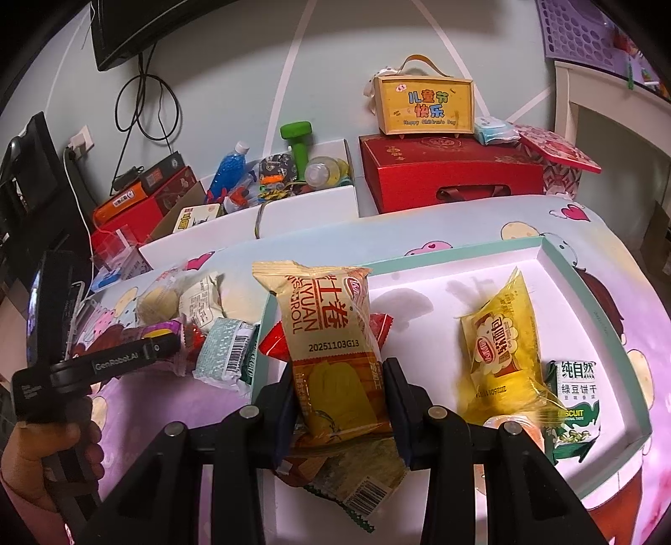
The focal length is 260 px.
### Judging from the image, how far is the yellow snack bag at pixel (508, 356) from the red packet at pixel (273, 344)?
They're about 0.151 m apart.

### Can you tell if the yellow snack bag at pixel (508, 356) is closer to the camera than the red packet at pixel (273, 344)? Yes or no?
yes

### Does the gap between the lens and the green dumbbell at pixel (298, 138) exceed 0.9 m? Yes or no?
no

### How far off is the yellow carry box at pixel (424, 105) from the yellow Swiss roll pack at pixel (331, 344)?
Just about 0.525 m.

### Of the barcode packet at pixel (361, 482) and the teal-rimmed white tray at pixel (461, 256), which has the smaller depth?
The barcode packet is closer to the camera.

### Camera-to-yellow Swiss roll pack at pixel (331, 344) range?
The yellow Swiss roll pack at pixel (331, 344) sits about 0.101 m away.

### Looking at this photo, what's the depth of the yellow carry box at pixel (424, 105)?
About 0.393 m.

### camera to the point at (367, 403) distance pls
0.095 m, roughly.

